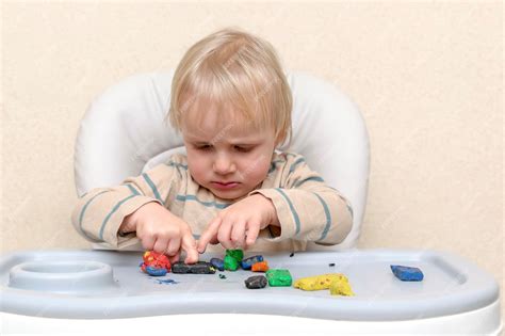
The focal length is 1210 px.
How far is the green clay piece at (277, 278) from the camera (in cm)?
109.9
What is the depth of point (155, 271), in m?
1.137
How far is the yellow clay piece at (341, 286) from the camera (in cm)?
105.8
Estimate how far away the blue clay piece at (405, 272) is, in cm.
112.2
